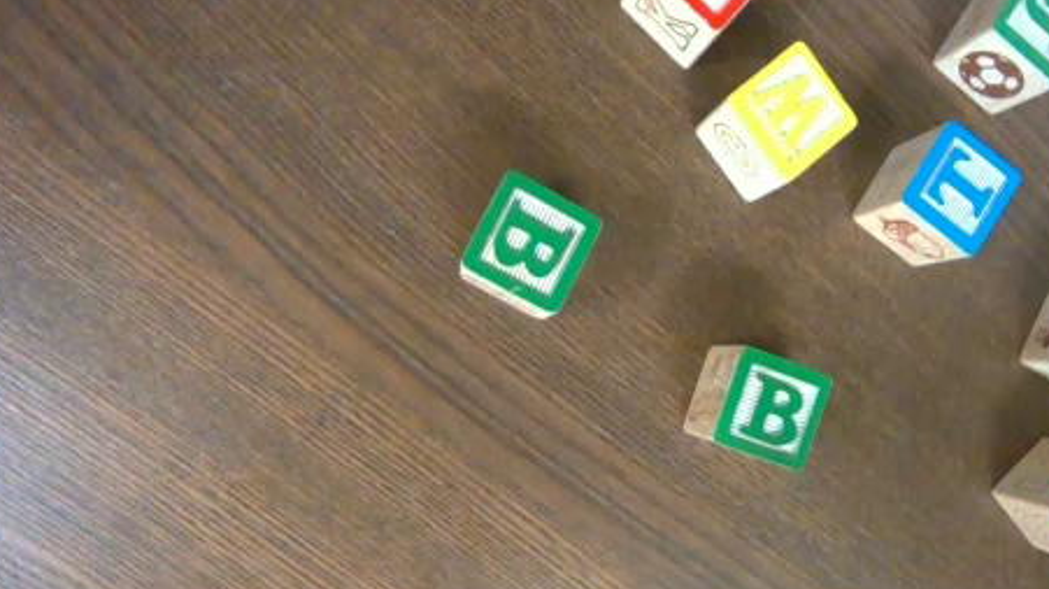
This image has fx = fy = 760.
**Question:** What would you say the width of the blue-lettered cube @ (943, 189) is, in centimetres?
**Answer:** roughly 3.9 cm

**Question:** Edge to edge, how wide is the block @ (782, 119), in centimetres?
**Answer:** roughly 3.9 cm

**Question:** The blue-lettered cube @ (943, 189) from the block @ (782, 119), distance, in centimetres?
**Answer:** roughly 5.4 cm

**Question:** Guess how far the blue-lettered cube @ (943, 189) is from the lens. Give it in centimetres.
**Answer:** roughly 22.5 cm

